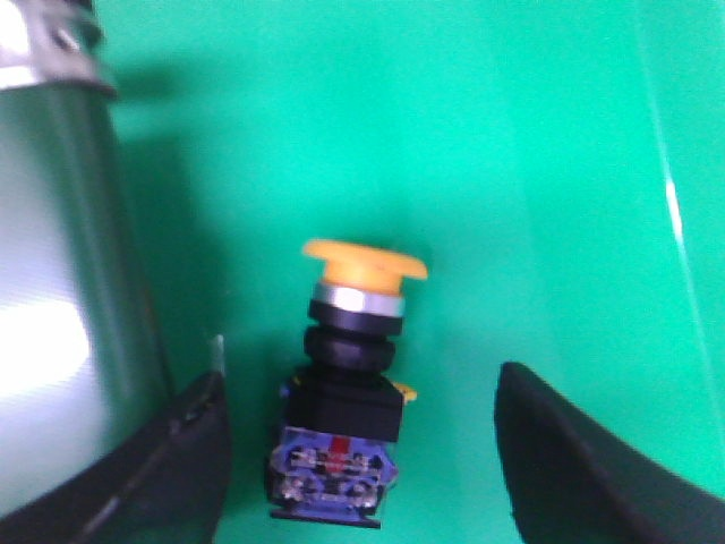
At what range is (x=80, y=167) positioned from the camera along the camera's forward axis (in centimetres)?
11.2

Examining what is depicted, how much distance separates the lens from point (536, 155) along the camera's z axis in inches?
8.03

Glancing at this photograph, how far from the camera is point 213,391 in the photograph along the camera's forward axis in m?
0.103

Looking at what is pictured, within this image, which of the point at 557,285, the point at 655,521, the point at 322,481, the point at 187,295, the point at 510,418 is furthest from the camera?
the point at 557,285

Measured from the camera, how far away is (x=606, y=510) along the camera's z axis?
0.231 ft

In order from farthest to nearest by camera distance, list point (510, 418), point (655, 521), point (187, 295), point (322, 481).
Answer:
point (187, 295) > point (322, 481) > point (510, 418) > point (655, 521)

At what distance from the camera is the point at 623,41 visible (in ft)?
0.700

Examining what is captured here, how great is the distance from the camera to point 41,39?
0.110m

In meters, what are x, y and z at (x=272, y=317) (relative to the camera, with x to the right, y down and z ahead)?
(-0.028, 0.019, 0.181)

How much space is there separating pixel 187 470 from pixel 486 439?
128 mm

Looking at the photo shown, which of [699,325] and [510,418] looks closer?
[510,418]

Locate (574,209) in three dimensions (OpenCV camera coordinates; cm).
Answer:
(7.9, -1.8, 20.5)

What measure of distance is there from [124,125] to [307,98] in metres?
0.059

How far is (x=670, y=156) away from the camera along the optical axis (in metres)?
0.209

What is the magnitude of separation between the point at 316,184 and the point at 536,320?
0.091 meters

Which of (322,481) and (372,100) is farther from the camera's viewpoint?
(372,100)

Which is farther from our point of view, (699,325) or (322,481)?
(699,325)

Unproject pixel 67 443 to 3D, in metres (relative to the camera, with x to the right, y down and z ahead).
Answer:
(-0.056, 0.036, 0.109)

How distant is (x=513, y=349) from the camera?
0.647 feet

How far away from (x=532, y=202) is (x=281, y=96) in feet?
0.316

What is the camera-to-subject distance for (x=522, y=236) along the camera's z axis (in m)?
0.201

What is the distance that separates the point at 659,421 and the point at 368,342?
12.3 cm

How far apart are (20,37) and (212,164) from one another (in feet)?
0.249
